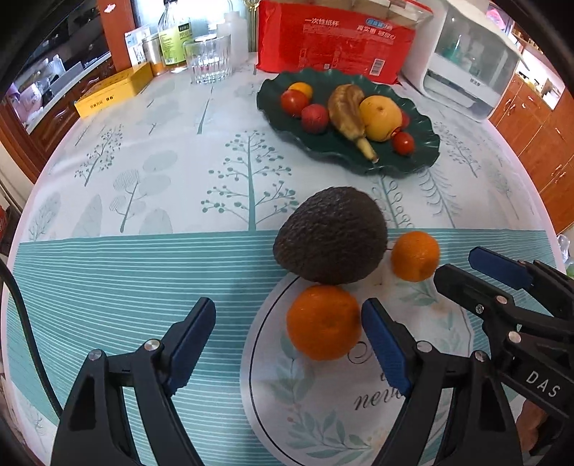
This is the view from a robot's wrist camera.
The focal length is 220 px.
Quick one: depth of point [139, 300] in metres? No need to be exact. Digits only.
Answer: 0.14
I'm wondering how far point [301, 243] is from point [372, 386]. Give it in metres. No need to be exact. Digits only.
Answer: 0.12
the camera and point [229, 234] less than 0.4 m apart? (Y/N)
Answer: Y
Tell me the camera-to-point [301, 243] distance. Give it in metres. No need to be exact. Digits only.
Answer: 0.12
